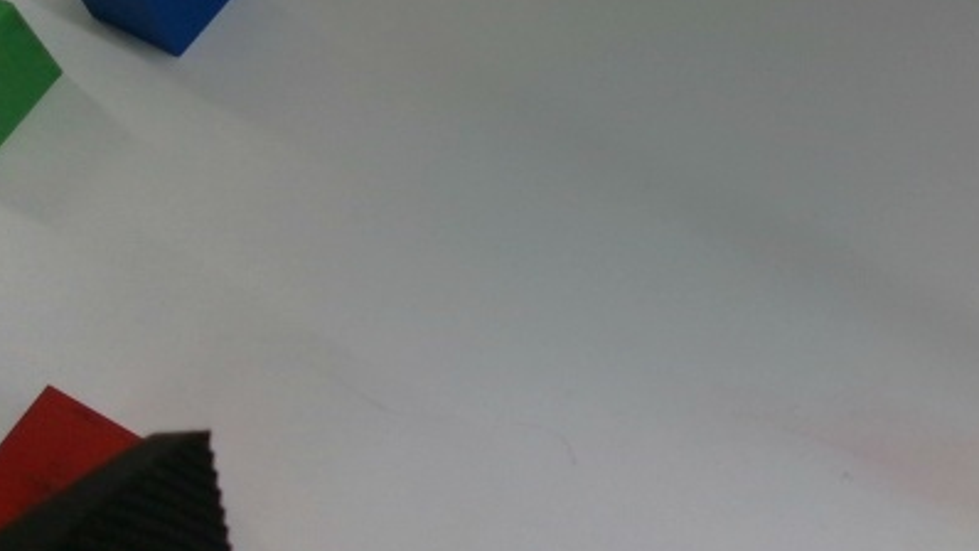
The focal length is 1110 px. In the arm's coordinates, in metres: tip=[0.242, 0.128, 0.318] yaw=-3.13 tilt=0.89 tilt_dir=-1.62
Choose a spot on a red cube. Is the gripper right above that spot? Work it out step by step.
Red cube: at (43, 458)
Where the gripper would land: below the picture
Gap right in the picture ≈ -0.198 m
Gap up in the picture ≈ 0.087 m
Picture right, in the arm's axes = (cos(yaw), sin(yaw)) = (cos(-3.13), sin(-3.13)) = (-1.000, -0.012)
Picture up, in the arm's axes = (-sin(yaw), cos(yaw)) = (0.012, -1.000)
Move = gap right × picture right + gap up × picture up = -0.198 × (-1.000, -0.012) + 0.087 × (0.012, -1.000) = (0.199, -0.085) m
Goal = tip + move = (0.242, 0.128) + (0.199, -0.085) = (0.441, 0.043) m
Distance to move = √(0.199² + (-0.085)²) = 0.216 m
Lined up (within 0.02 m)? 0.216 ≥ 0.02, so no
